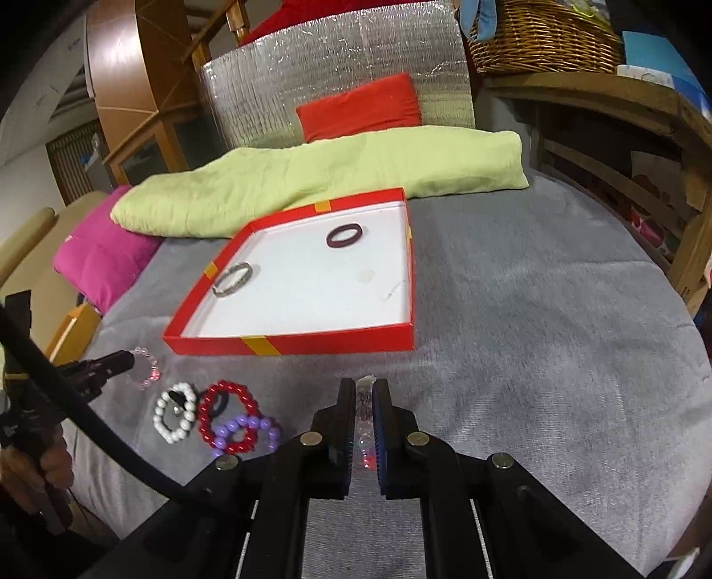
### Hey, which is nearer the camera, the red tray at 289,345 or the light green folded blanket at 312,178?
That would be the red tray.

### From the camera, how far is the spot at 363,332?
I'd say 19.6 centimeters.

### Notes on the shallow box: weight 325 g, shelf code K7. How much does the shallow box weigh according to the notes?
The shallow box weighs 325 g.

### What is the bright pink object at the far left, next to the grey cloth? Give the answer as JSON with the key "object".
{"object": "pillow"}

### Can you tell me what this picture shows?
A black gripper reaches over a grey cloth surface with several beaded bracelets and a shallow red-edged box holding two more rings or bracelets, with cushions and furniture behind.

### From this vantage point, how far off is the spot at 397,307?
24.1 centimeters or so.

### From the viewpoint of this shot, is the spot at 372,297 under 40 centimeters away? Reply YES or NO.
YES

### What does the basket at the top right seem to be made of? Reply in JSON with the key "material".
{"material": "wicker"}

